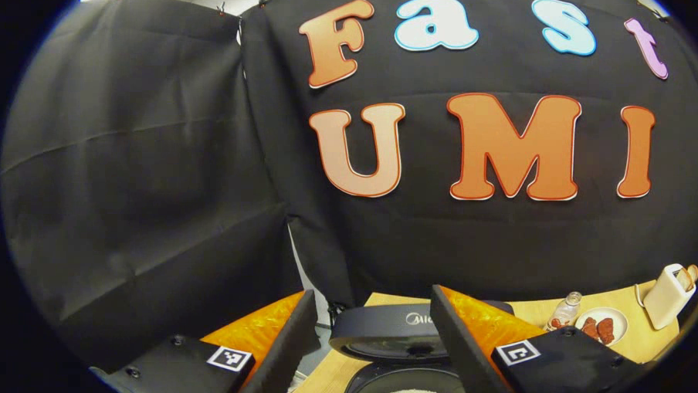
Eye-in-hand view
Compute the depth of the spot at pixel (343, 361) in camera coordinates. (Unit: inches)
19.7 inches
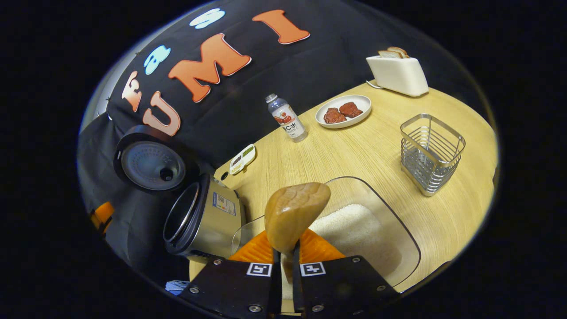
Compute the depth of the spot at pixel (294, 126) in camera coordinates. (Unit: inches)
16.3 inches
